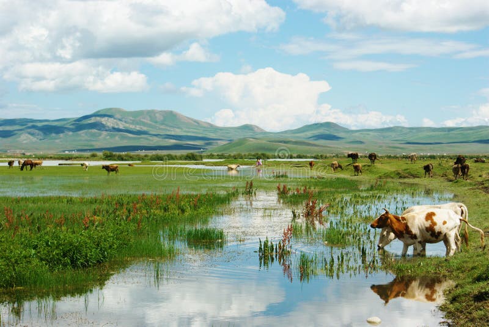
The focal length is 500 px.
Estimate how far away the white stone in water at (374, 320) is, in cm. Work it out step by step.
Edge pixels: (366, 320), (381, 320)
True span ≈ 35.1 cm
Span in the image = 381 − 366 = 15 px
Distance = focal length × true span ÷ span in the image = 500 × 35.1 ÷ 15 = 1170.0 cm
